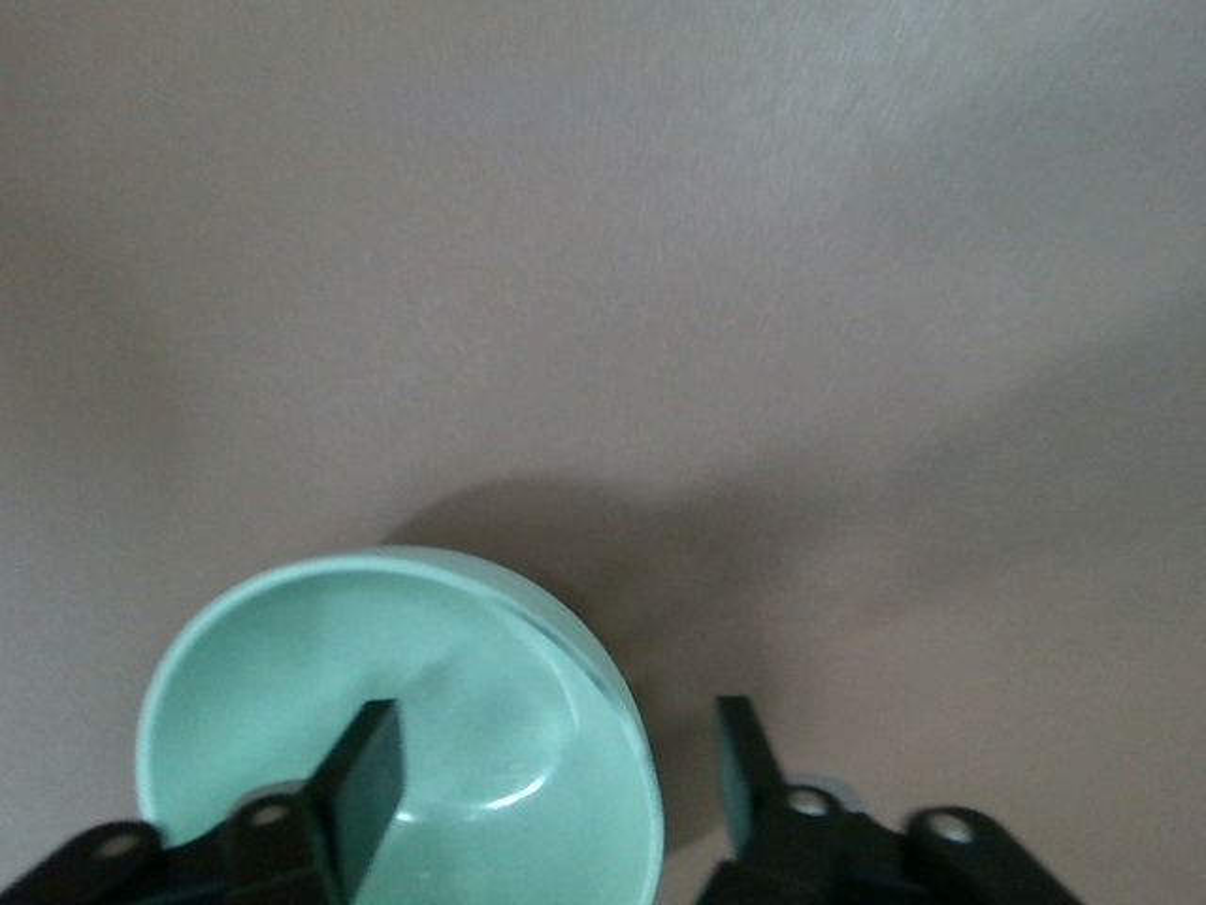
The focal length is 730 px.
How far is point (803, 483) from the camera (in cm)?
20.3
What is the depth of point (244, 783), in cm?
17.7
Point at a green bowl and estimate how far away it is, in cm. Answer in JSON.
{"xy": [530, 806], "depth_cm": 20.6}
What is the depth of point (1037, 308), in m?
0.187
